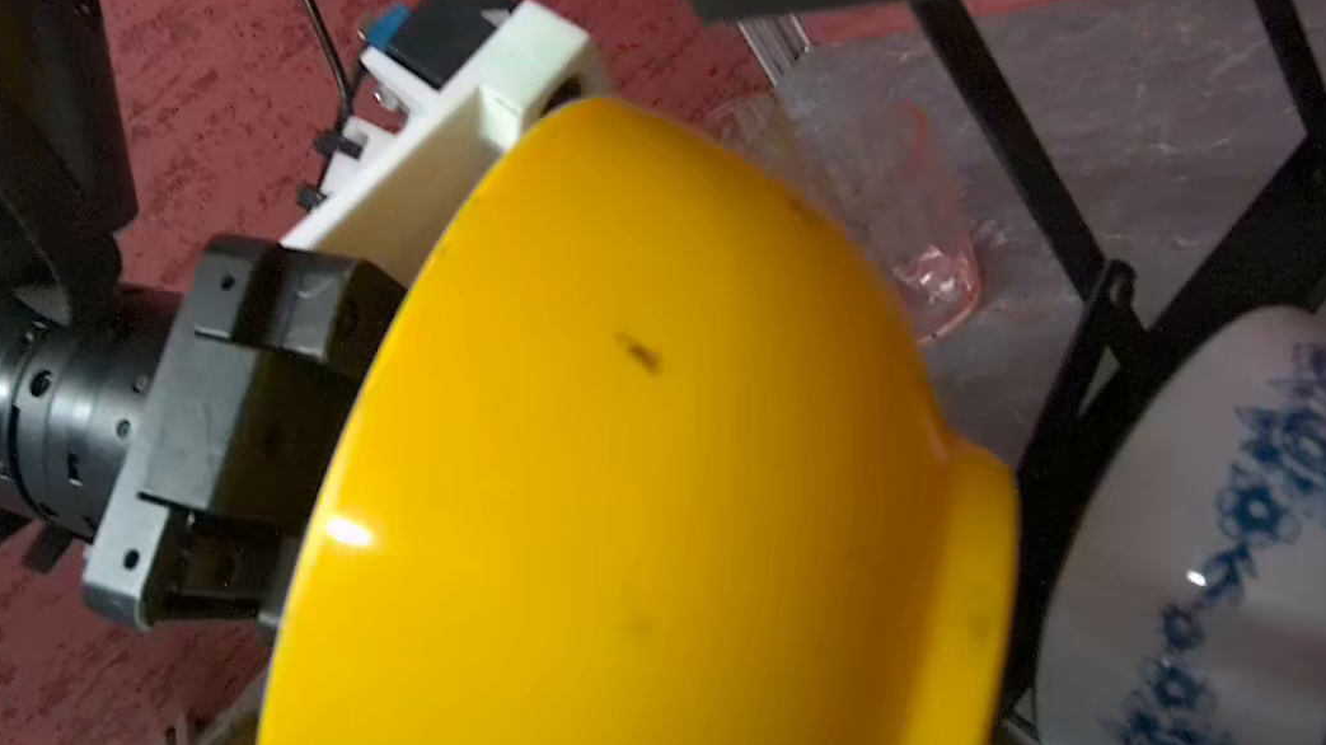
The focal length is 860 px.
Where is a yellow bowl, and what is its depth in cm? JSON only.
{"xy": [640, 654], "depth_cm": 6.9}
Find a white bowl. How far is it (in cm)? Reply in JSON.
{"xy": [1308, 643], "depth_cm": 15.4}
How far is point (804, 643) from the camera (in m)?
0.072
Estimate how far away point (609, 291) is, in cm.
7.7
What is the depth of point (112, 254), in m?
0.198
